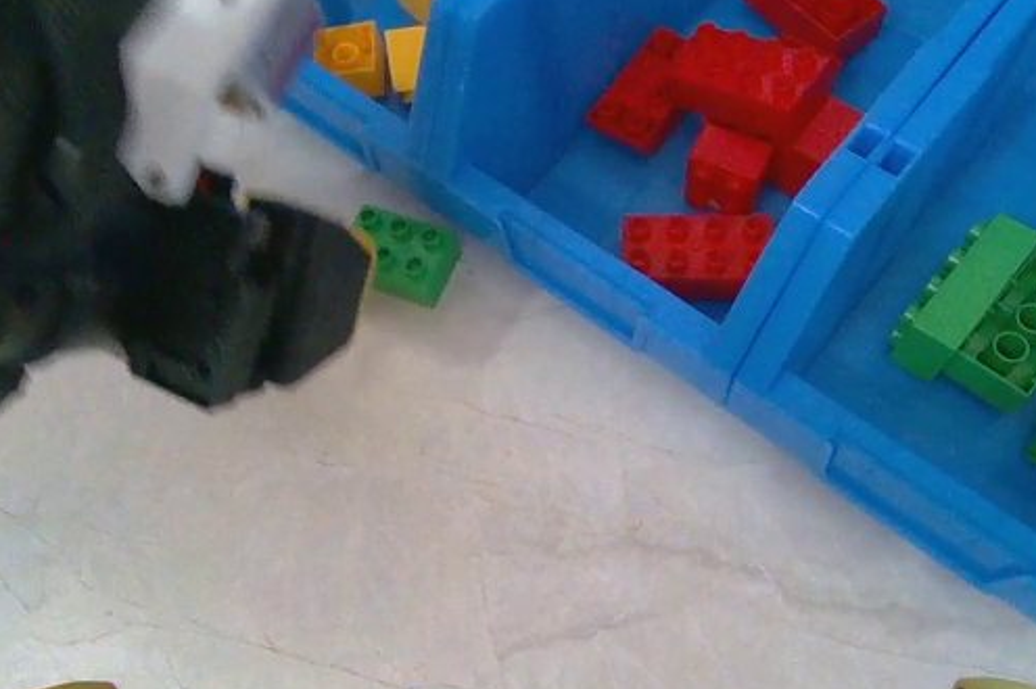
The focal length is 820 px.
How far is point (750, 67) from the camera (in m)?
0.346
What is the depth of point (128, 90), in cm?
17.8
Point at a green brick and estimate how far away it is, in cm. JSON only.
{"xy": [416, 251], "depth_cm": 37.3}
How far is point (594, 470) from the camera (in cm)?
34.5
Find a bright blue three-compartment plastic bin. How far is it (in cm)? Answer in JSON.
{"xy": [1024, 7], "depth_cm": 26.3}
